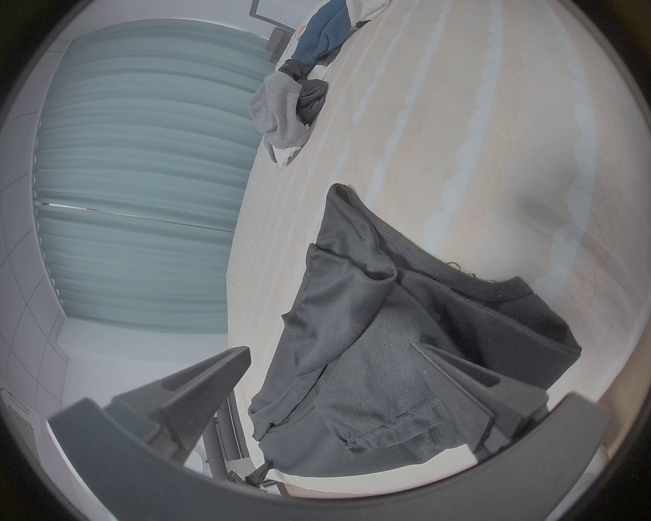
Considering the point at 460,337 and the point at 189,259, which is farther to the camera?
the point at 189,259

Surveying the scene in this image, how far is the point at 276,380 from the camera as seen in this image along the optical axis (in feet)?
0.890

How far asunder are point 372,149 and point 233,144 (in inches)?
59.07

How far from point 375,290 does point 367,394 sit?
0.280 ft

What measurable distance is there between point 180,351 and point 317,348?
102.57 inches

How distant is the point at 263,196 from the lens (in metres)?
0.555

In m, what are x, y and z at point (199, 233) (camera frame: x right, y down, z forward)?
(-1.174, -0.253, 1.412)

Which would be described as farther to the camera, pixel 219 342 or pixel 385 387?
pixel 219 342

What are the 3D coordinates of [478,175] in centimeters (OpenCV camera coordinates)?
(9.7, -5.4, 8.2)

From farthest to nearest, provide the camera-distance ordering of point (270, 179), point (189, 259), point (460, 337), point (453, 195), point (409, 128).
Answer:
point (189, 259)
point (270, 179)
point (409, 128)
point (453, 195)
point (460, 337)

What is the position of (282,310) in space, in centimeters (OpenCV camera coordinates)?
(-7.7, 8.8, 30.0)

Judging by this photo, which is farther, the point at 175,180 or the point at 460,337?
the point at 175,180

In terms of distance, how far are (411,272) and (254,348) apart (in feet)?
1.554

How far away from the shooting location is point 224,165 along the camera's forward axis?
3.958 feet

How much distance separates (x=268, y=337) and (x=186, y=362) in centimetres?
233.7

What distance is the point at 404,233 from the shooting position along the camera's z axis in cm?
12.9

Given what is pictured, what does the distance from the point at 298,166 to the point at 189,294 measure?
2.102 meters

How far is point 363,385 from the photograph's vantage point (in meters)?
0.122

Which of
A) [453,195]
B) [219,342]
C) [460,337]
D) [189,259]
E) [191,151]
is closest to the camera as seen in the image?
[460,337]

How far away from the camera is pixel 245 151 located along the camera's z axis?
48.13 inches

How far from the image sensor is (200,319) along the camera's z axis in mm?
1903

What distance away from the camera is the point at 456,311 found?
0.081m

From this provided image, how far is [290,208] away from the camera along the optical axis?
1.062 ft
